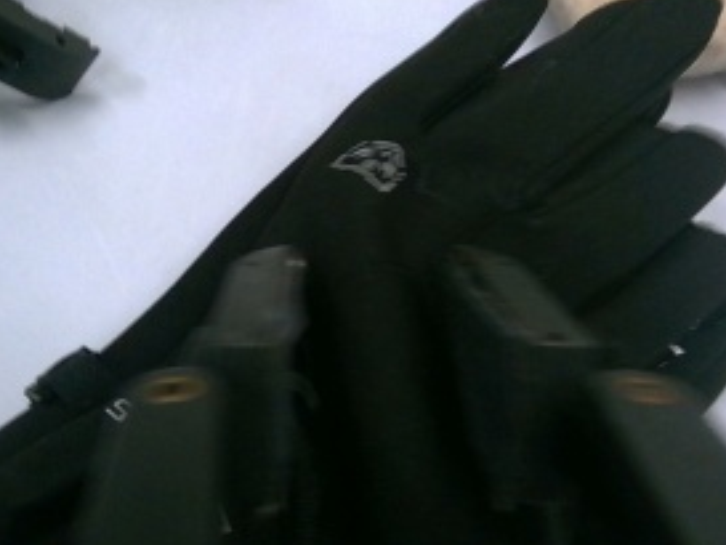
Question: How far off is the surface at (325, 214) from whoever took this picture?
Answer: Around 13.2 centimeters

Question: How far off is the surface at (384, 288) from whoever took this picture?
Answer: Around 11.0 centimeters

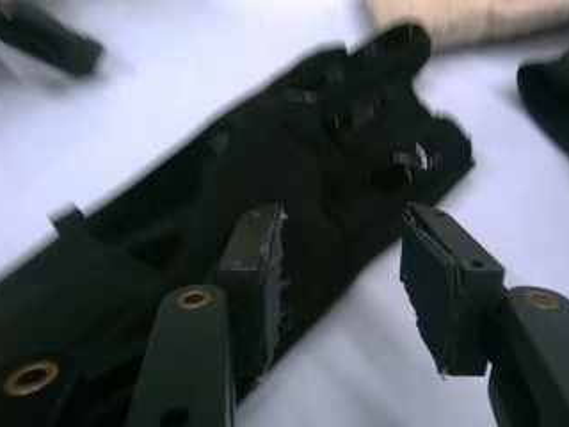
Question: How far off is the surface at (155, 52) from whoever took this picture?
Answer: Around 22.7 centimeters

Question: How far off is the surface at (155, 96) from whoever took this picture?
Answer: Around 20.7 centimeters

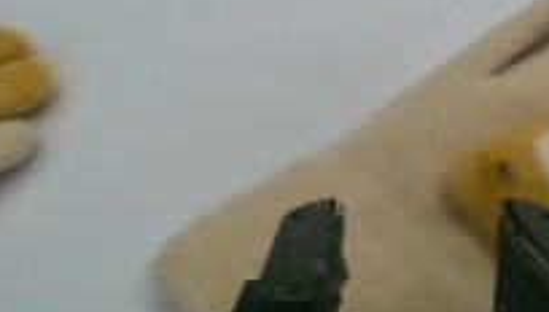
Question: How far off is the surface at (501, 162) from whoever took this picture?
Answer: Around 12.9 centimeters

Question: How far off is the surface at (483, 14) from whoever took this picture?
Answer: Around 20.1 centimeters

